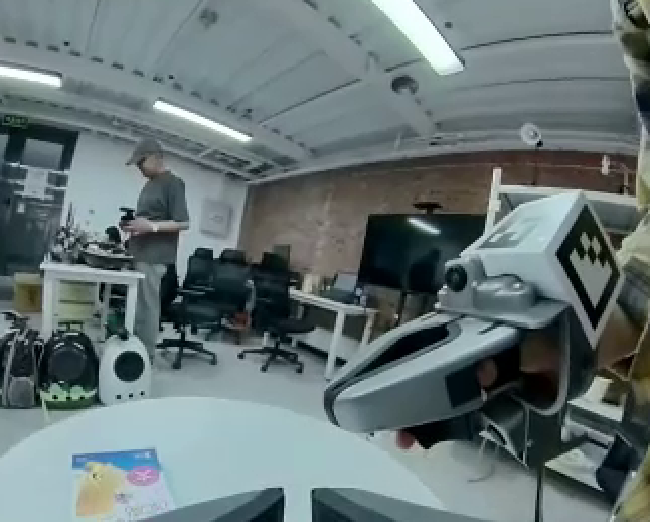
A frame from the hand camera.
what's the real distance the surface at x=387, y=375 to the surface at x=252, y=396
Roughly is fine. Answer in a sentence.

The segment joining the surface at x=387, y=375 and the surface at x=252, y=396 has a length of 218 centimeters.

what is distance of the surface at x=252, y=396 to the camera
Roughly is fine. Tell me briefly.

The surface at x=252, y=396 sits 204 centimeters from the camera.

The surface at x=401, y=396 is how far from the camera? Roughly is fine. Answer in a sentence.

Looking through the camera, the surface at x=401, y=396 is about 13 centimeters away.

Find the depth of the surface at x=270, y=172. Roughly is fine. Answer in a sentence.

From the lens, the surface at x=270, y=172 is about 537 centimeters away.

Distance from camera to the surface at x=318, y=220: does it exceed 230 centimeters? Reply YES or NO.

YES

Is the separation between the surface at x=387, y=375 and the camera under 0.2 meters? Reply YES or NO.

YES

